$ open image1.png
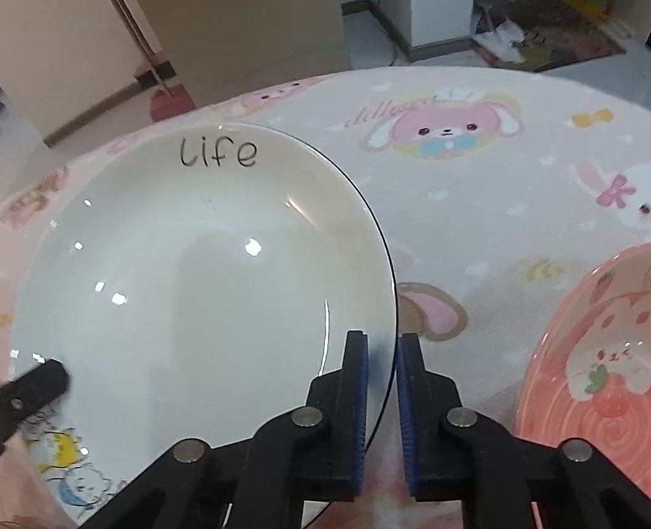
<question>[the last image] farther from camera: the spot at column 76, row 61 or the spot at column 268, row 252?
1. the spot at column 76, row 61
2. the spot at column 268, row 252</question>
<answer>1</answer>
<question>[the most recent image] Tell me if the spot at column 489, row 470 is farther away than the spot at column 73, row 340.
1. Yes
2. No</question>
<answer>2</answer>
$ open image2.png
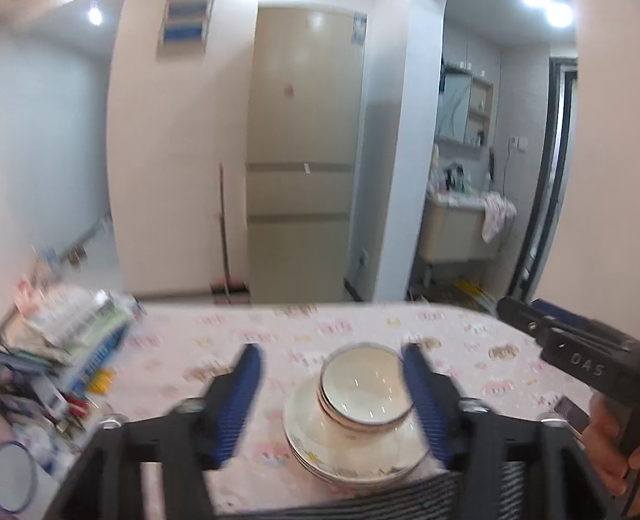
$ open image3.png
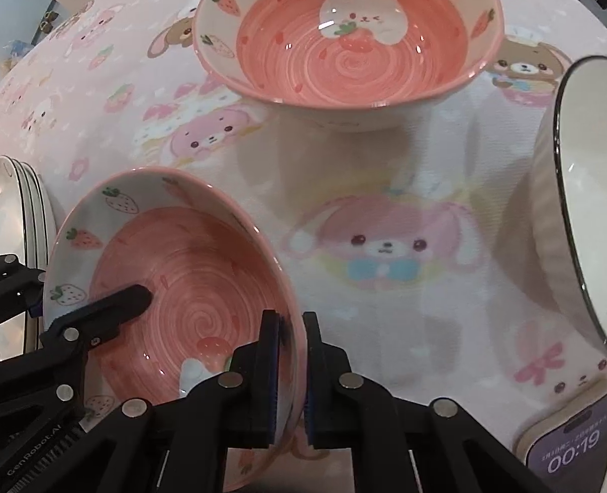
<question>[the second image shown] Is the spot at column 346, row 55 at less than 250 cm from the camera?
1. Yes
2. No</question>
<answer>1</answer>
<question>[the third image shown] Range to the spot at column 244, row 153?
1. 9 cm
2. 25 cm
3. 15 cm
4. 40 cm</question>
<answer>3</answer>
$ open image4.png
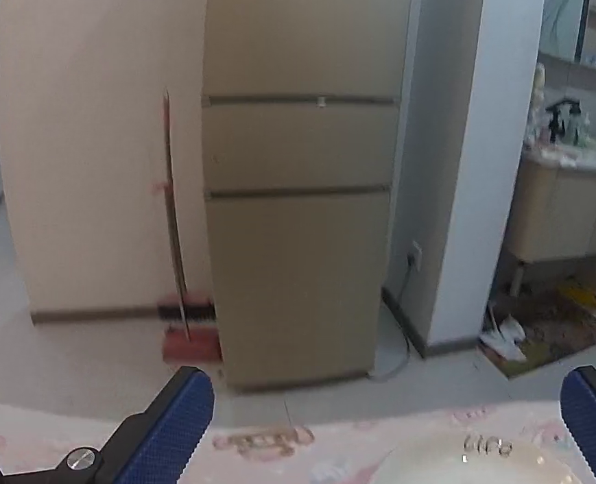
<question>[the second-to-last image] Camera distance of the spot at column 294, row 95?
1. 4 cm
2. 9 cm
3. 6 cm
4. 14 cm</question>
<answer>4</answer>
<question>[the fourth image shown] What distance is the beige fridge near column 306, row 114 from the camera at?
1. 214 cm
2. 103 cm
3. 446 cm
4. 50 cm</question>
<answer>2</answer>
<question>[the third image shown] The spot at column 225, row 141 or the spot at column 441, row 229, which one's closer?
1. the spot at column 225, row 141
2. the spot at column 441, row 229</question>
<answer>2</answer>
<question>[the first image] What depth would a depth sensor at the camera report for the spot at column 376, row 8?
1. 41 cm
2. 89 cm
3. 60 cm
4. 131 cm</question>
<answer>4</answer>
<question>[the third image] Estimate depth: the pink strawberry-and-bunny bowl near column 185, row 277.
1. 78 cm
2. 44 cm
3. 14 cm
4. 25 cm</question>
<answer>3</answer>
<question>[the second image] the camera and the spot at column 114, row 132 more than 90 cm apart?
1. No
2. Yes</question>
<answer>2</answer>
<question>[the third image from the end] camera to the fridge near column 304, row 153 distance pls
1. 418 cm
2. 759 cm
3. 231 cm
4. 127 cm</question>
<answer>4</answer>
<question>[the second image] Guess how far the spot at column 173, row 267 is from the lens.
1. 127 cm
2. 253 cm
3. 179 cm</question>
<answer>3</answer>
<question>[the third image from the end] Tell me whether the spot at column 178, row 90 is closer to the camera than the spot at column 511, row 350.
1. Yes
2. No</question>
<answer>2</answer>
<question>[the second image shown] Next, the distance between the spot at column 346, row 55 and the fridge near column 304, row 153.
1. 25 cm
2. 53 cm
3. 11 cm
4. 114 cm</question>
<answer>2</answer>
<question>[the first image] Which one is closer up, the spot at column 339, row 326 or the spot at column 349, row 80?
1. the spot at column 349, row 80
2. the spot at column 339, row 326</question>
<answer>2</answer>
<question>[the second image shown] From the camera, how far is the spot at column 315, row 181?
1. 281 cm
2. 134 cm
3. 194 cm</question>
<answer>2</answer>
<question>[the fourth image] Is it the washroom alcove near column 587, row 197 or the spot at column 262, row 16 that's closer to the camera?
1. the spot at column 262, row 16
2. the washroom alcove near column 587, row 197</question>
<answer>1</answer>
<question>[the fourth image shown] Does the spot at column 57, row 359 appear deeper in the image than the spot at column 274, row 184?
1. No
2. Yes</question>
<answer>2</answer>
